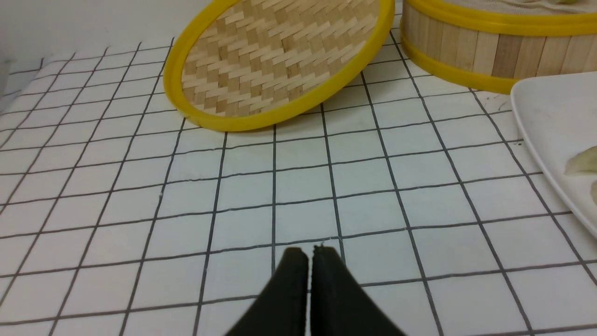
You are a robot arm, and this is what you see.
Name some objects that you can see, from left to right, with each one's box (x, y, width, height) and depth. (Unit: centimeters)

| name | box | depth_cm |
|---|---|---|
| yellow woven basket lid | [164, 0, 231, 131] | 46.8 |
| yellow bamboo steamer basket | [401, 0, 196, 94] | 37.5 |
| white plate | [511, 72, 86, 165] | 34.5 |

